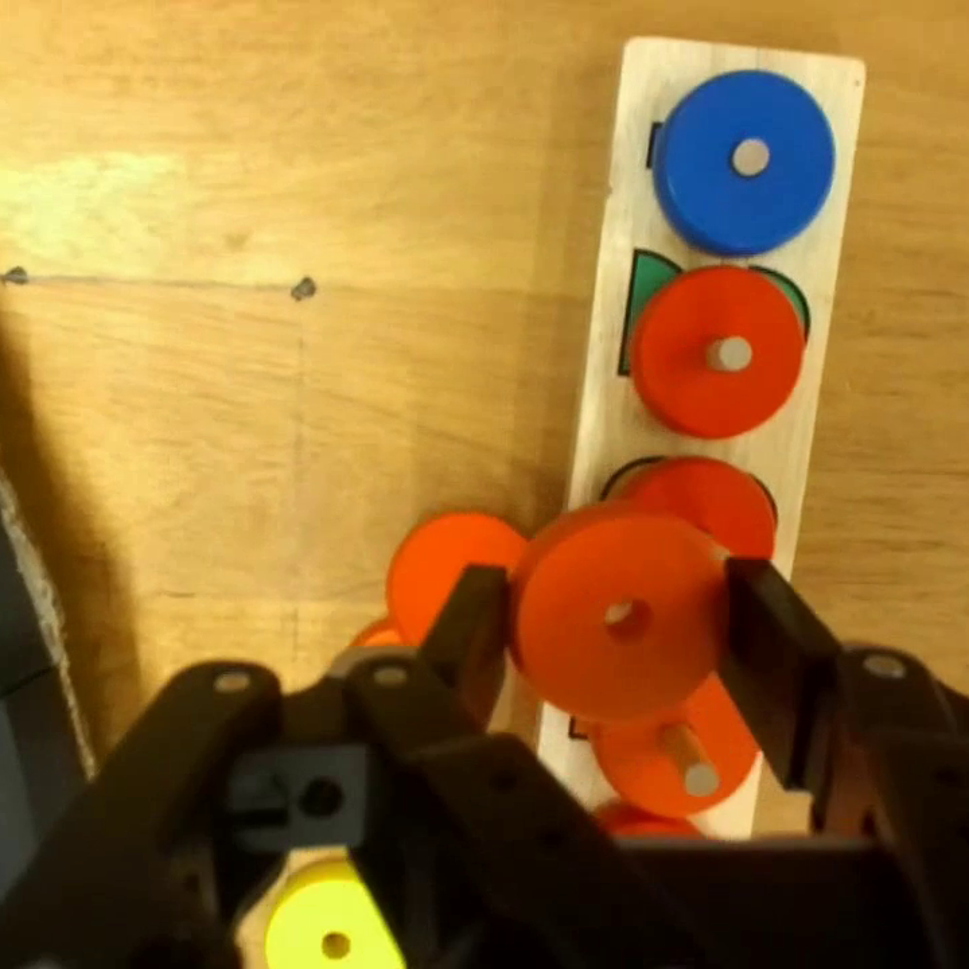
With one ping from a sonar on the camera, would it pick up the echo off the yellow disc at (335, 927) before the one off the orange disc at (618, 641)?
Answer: No.
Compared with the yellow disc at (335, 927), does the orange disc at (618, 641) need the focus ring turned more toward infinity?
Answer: No.
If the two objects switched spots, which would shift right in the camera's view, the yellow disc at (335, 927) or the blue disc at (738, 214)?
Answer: The yellow disc.
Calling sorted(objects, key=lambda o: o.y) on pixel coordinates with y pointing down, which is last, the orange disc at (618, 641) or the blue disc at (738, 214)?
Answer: The orange disc.
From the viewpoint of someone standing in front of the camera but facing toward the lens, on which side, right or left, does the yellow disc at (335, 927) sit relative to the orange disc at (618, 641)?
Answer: Right.
